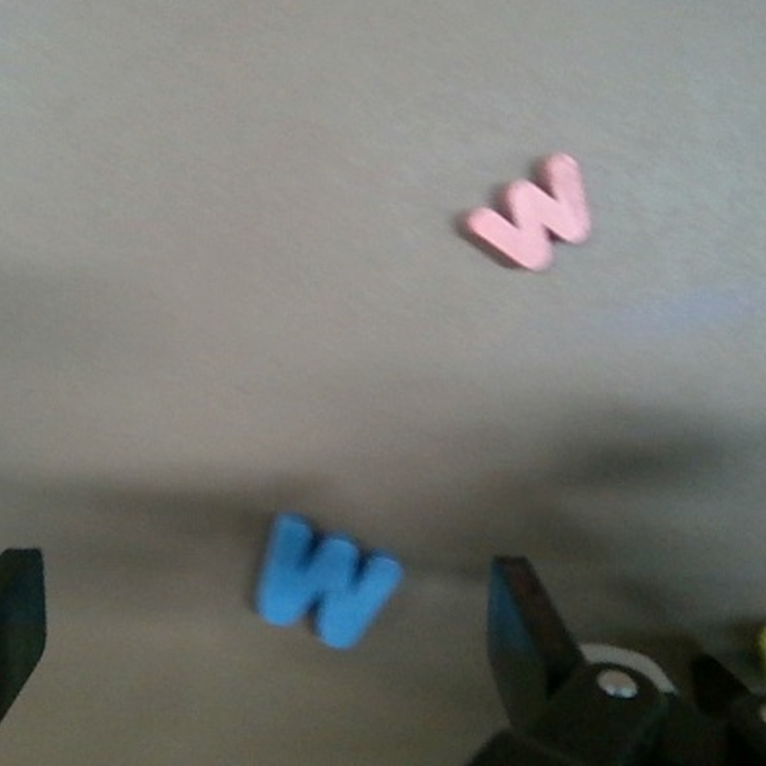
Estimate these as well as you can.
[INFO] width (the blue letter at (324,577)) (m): 0.039
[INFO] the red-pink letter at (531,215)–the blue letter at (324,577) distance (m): 0.121
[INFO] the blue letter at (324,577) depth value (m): 0.220
